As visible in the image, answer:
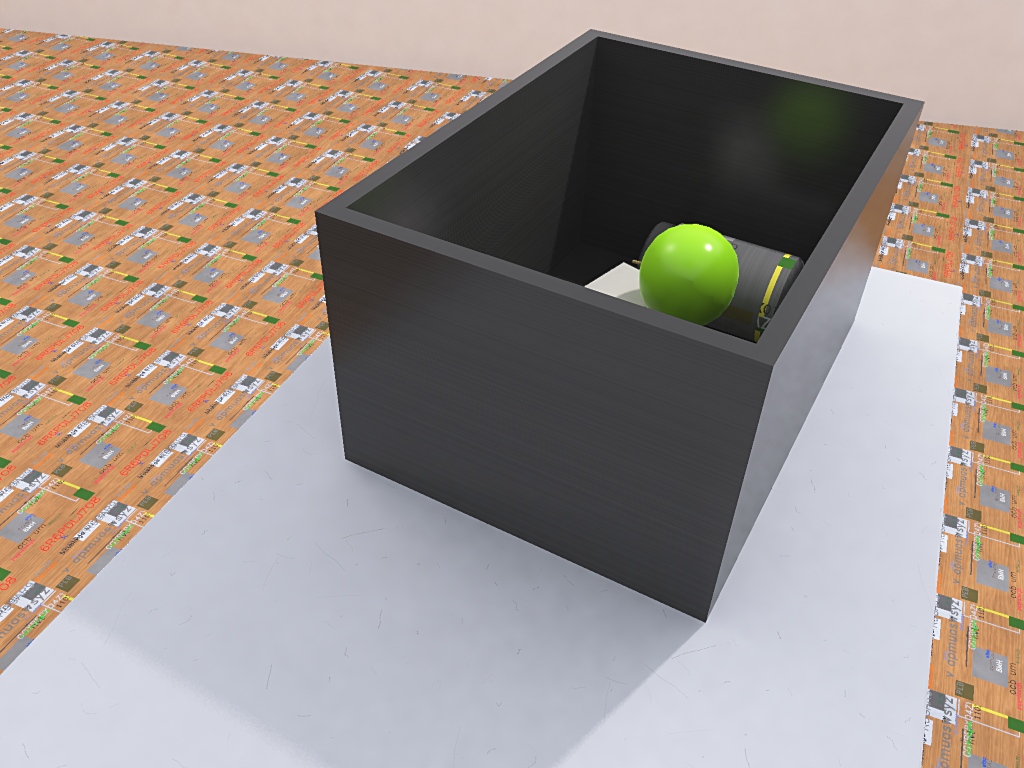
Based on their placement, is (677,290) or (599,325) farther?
(677,290)

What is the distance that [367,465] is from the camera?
721 millimetres

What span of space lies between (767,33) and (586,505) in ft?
8.912

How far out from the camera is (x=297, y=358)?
6.528 feet

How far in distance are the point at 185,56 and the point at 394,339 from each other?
307.4 centimetres

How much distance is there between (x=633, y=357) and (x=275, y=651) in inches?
11.69

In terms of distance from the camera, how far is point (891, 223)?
8.210ft

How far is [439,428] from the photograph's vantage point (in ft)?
2.133

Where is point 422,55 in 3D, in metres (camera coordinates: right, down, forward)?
(-0.307, -1.128, 3.199)

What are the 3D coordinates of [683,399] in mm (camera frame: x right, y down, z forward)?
(97, 9, 524)

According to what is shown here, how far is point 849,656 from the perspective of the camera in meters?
0.605

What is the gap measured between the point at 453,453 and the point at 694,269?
22.7 cm

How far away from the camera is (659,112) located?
85.8cm

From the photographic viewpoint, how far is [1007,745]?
134.7cm

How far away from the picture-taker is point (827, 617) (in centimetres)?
62.8

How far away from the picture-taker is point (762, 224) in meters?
0.868

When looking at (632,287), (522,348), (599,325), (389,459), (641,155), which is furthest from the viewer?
(641,155)

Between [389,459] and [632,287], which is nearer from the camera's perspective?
[389,459]

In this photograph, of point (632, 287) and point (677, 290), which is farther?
point (632, 287)

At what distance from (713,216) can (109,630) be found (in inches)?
24.56

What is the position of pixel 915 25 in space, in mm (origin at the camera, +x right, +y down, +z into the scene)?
(1232, -1095, 2844)

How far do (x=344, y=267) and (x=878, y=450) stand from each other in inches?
17.80

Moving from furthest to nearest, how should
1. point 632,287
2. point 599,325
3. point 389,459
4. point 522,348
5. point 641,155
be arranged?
point 641,155 > point 632,287 > point 389,459 > point 522,348 > point 599,325
